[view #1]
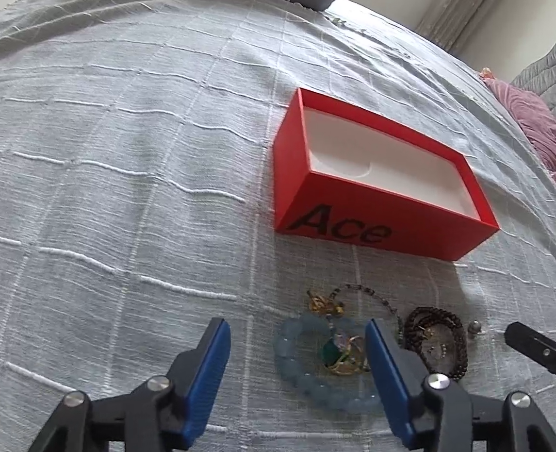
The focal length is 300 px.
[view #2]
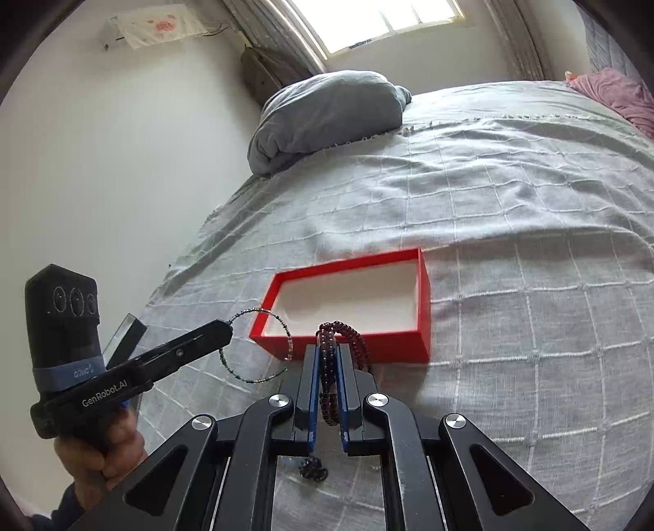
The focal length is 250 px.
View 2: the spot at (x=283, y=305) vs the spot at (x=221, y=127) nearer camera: spot at (x=283, y=305)
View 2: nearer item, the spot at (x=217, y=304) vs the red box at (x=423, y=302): red box at (x=423, y=302)
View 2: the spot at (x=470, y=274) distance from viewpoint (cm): 24
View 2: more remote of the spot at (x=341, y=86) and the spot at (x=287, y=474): spot at (x=341, y=86)
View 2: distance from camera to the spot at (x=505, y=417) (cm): 14
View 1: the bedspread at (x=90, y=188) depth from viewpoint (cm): 17
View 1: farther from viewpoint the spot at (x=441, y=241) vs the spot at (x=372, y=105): spot at (x=372, y=105)
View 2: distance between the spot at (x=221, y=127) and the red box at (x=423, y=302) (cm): 202
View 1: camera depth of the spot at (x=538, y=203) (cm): 44
